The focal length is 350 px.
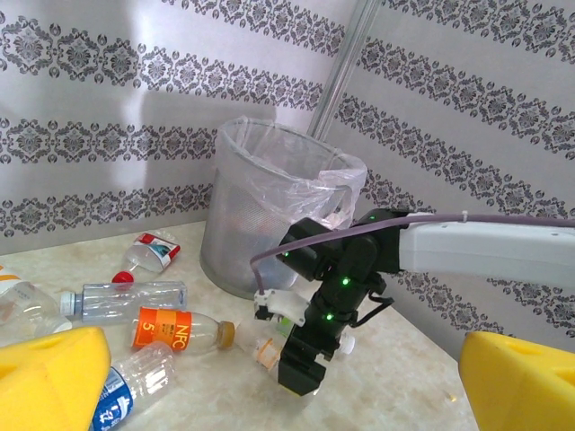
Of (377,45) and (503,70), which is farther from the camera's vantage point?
(377,45)

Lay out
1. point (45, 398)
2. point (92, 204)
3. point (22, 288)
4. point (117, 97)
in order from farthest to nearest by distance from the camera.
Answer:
point (92, 204) > point (117, 97) > point (22, 288) > point (45, 398)

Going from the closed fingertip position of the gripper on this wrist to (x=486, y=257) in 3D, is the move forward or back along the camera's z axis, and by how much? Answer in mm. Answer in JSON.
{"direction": "forward", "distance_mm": 250}

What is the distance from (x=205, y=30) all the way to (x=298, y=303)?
48.2 centimetres

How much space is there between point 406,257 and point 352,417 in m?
0.317

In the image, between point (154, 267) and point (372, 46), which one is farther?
point (372, 46)

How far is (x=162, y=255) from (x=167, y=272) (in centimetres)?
3.9

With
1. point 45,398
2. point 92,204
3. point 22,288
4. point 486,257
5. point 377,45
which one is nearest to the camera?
point 45,398

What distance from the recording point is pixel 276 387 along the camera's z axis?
1.796ft

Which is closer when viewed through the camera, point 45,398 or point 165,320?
point 45,398

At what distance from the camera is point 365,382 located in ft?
2.015

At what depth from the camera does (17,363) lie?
7.0 cm

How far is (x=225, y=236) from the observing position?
64.2 cm

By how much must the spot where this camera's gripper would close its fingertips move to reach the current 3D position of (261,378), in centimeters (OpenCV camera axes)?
(-3.2, 21.7, 45.9)

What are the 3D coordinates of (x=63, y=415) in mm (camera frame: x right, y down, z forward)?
(-48, 43, 76)

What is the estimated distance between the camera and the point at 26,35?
0.450 m

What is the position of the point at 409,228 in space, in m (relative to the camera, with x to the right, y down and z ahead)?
(0.135, 0.011, 0.374)

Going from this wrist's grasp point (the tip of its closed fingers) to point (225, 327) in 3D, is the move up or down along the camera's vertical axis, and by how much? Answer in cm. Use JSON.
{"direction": "down", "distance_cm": 13.9}

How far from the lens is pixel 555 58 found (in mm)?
595

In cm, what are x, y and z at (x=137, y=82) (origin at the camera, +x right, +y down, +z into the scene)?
(-23.6, -22.4, 57.7)

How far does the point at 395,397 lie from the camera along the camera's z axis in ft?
1.994

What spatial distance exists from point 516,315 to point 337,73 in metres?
0.661

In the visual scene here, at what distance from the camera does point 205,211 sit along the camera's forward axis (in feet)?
2.802

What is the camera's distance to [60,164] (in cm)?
56.7

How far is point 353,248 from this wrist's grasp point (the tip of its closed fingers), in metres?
0.316

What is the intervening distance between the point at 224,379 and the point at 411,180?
573 millimetres

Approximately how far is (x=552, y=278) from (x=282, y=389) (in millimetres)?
396
